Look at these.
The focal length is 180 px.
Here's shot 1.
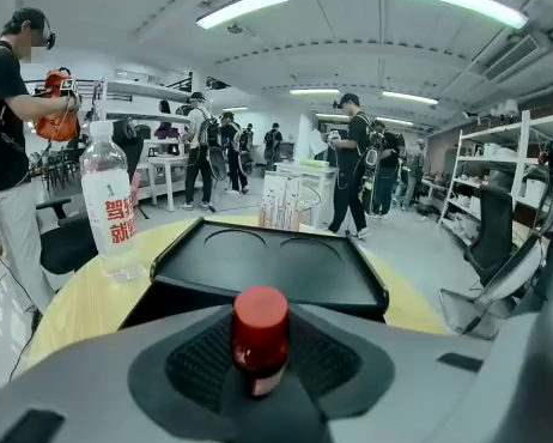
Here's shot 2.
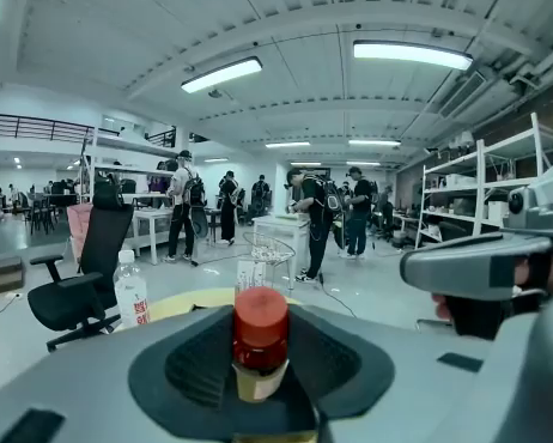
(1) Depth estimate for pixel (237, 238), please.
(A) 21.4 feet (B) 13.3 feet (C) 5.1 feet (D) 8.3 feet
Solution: B
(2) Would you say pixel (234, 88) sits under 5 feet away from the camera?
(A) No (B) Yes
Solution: A
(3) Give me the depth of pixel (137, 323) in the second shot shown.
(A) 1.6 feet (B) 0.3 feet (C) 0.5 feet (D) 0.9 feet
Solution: D
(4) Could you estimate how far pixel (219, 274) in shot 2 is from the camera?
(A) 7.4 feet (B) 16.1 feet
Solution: A
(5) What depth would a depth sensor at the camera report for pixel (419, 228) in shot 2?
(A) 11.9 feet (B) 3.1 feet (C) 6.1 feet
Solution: A
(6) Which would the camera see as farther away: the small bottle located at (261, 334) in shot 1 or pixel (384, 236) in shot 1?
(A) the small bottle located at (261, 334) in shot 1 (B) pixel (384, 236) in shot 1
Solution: B
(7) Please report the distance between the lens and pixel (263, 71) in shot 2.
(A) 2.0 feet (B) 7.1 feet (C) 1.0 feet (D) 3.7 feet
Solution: B
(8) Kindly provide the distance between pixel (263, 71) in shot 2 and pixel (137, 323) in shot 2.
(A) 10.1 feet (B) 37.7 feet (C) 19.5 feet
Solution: A
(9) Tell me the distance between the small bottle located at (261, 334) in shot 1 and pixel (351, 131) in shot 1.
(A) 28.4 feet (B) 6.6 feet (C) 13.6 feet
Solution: B
